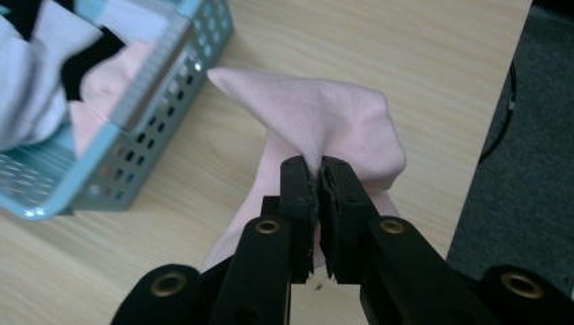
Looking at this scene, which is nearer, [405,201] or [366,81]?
[405,201]

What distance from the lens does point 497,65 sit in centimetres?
25.3

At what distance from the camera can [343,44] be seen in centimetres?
26.5

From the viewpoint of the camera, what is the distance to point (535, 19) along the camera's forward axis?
988 mm

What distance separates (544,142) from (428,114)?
3.030ft

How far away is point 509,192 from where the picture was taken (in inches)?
33.79

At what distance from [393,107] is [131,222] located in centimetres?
23.5

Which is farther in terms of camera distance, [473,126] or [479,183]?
[479,183]

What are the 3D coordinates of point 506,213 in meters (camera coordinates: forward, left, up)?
(0.846, -0.639, -0.148)

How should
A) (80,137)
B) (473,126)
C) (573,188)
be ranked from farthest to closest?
(573,188), (473,126), (80,137)

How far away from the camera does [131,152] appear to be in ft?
0.690

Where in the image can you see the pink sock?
(318, 122)

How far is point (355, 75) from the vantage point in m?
0.257

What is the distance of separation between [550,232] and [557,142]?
27.2 cm

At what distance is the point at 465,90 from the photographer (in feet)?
0.818

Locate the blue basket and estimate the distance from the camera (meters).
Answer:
(108, 183), 0.199 meters

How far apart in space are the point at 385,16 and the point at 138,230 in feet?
0.930

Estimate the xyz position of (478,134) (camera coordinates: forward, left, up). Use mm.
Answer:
(240, -157, 22)

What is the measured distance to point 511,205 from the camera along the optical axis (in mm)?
850
